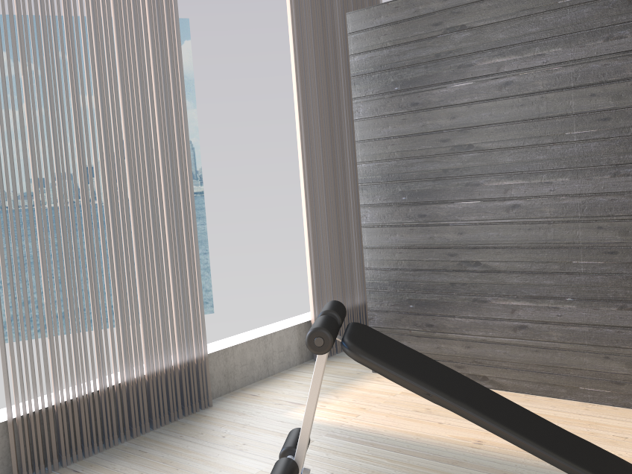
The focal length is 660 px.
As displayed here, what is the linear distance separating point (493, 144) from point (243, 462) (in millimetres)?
1959

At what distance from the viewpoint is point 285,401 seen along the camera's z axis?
11.8ft

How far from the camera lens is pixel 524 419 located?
6.75ft

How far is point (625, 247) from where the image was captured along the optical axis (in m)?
3.05

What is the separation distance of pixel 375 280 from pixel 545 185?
3.77 feet

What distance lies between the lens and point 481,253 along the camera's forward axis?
3.49 metres

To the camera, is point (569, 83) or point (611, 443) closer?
point (611, 443)

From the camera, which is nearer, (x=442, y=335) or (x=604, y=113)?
(x=604, y=113)

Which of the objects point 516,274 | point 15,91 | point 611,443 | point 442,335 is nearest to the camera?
point 611,443

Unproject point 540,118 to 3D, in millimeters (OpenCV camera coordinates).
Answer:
(1096, -580, 3214)

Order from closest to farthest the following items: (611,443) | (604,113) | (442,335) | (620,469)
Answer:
(620,469) → (611,443) → (604,113) → (442,335)

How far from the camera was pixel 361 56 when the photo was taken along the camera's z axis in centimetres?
381

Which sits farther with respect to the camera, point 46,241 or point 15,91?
point 15,91

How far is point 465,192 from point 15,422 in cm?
241

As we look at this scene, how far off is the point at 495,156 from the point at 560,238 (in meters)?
0.52

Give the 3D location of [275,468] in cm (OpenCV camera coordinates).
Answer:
(-13, 71, 205)

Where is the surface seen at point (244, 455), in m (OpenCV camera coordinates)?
(-0.31, 0.95, 2.91)

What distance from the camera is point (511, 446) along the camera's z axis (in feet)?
9.18

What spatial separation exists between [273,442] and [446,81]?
6.65 ft

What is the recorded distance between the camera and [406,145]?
3692 mm

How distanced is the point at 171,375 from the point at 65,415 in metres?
0.60

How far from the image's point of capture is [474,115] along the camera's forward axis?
135 inches

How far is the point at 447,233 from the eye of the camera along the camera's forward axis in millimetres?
3596
